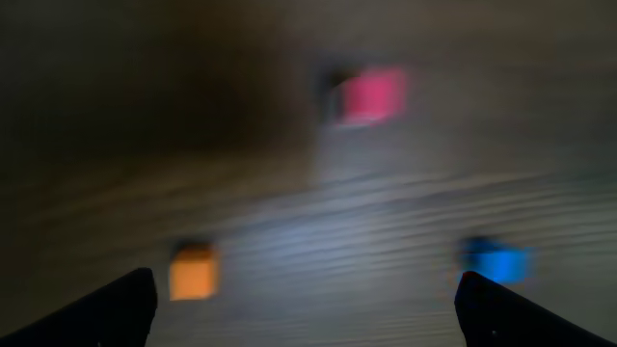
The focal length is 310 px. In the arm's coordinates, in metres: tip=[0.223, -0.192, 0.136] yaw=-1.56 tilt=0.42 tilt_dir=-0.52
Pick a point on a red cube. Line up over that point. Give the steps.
Red cube: at (371, 95)
Going straight down, the gripper lands at: (272, 201)
Offset right in the picture ≈ 0.057 m
Offset up in the picture ≈ 0.073 m
Picture right, in the arm's axes = (cos(yaw), sin(yaw)) = (cos(-1.56), sin(-1.56)) = (0.011, -1.000)
Picture up, in the arm's axes = (-sin(yaw), cos(yaw)) = (1.000, 0.011)
Move = offset right × picture right + offset up × picture up = 0.057 × (0.011, -1.000) + 0.073 × (1.000, 0.011) = (0.074, -0.056) m
Goal = tip + move = (0.223, -0.192) + (0.074, -0.056) = (0.297, -0.248) m
Distance to move = √(0.074² + (-0.056)²) = 0.093 m
Lined up before moving (within 0.02 m)? 0.093 ≥ 0.02, so no
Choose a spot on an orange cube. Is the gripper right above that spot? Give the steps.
Orange cube: at (194, 273)
Going straight down, the gripper lands at: (272, 201)
Offset right in the picture ≈ -0.054 m
Offset up in the picture ≈ -0.042 m
Picture right, in the arm's axes = (cos(yaw), sin(yaw)) = (cos(-1.56), sin(-1.56)) = (0.011, -1.000)
Picture up, in the arm's axes = (-sin(yaw), cos(yaw)) = (1.000, 0.011)
Move = offset right × picture right + offset up × picture up = -0.054 × (0.011, -1.000) + (-0.042) × (1.000, 0.011) = (-0.043, 0.054) m
Goal = tip + move = (0.223, -0.192) + (-0.043, 0.054) = (0.180, -0.138) m
Distance to move = √((-0.043)² + 0.054²) = 0.069 m
Lined up (within 0.02 m)? 0.069 ≥ 0.02, so no
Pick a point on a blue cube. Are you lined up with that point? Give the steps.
Blue cube: at (496, 260)
Going straight down, the gripper lands at: (272, 201)
Offset right in the picture ≈ 0.177 m
Offset up in the picture ≈ -0.047 m
Picture right, in the arm's axes = (cos(yaw), sin(yaw)) = (cos(-1.56), sin(-1.56)) = (0.011, -1.000)
Picture up, in the arm's axes = (-sin(yaw), cos(yaw)) = (1.000, 0.011)
Move = offset right × picture right + offset up × picture up = 0.177 × (0.011, -1.000) + (-0.047) × (1.000, 0.011) = (-0.045, -0.178) m
Goal = tip + move = (0.223, -0.192) + (-0.045, -0.178) = (0.178, -0.370) m
Distance to move = √((-0.045)² + (-0.178)²) = 0.184 m
Lined up (within 0.02 m)? 0.184 ≥ 0.02, so no
